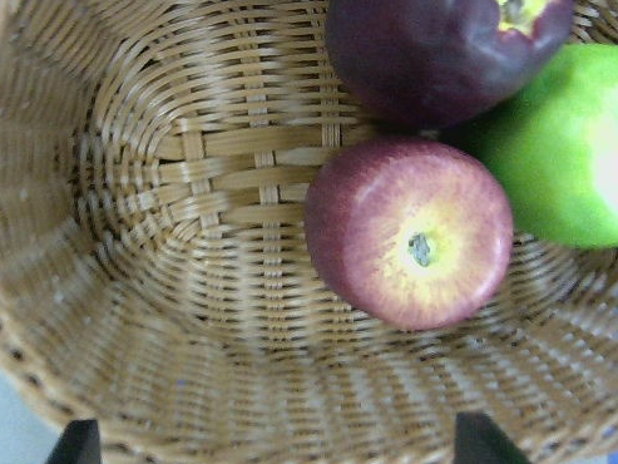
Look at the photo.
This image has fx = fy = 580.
Prompt: How far apart are the fingertips and the green apple located at (552, 143) in cm? Roughly is fine.
Response: Roughly 14 centimetres

